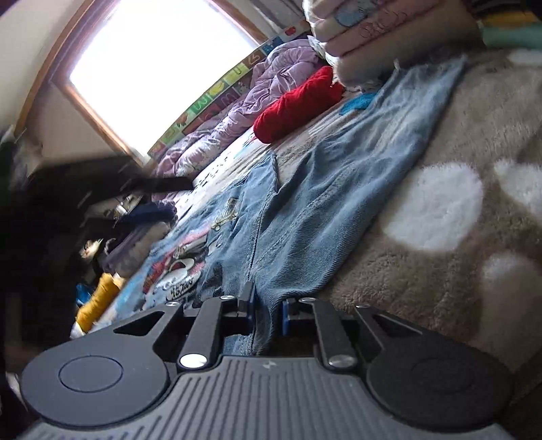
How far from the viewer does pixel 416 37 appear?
8.36 inches

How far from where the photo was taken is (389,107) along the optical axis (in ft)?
0.70

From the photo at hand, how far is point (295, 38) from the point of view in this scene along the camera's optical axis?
143.5cm

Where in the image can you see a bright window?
(162, 67)

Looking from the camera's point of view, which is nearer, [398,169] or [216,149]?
[398,169]

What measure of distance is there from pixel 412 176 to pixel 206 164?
153.0 centimetres

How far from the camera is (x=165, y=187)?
189 millimetres

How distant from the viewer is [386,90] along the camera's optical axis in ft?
0.79

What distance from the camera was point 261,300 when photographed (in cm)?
13.0

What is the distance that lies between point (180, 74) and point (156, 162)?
773 mm

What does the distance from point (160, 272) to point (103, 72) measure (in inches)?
92.02

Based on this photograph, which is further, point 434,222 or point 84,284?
point 84,284

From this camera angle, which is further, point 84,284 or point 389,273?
point 84,284

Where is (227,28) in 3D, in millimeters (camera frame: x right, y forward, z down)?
(-312, 1489, -1561)

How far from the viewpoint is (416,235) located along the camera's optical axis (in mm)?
107

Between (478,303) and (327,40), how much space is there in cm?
40.0

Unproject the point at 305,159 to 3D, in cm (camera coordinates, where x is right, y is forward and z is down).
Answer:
(3.6, 23.5, -6.7)

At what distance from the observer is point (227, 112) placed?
168.1cm
